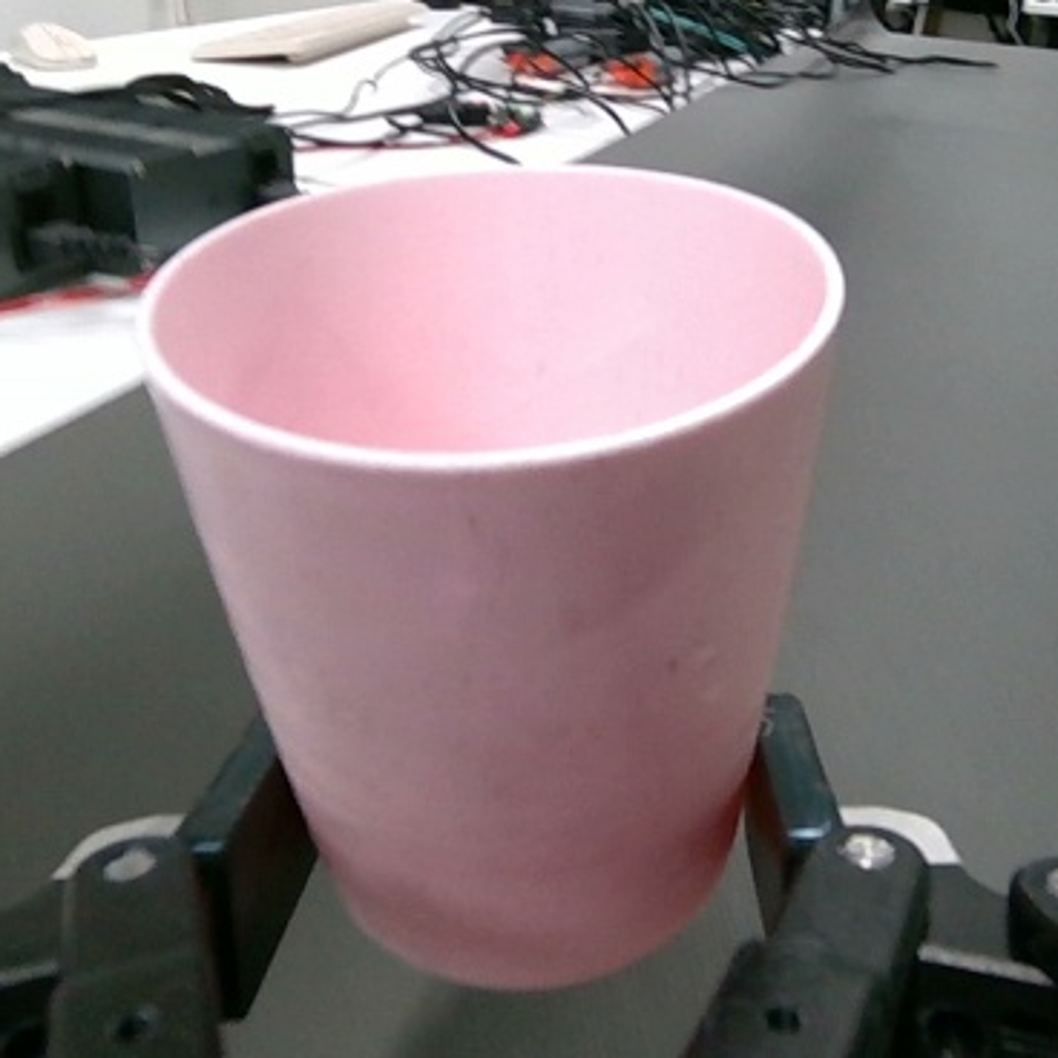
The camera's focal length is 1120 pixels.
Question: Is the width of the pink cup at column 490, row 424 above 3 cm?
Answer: yes

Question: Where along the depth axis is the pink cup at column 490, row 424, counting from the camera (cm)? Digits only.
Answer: 15.2

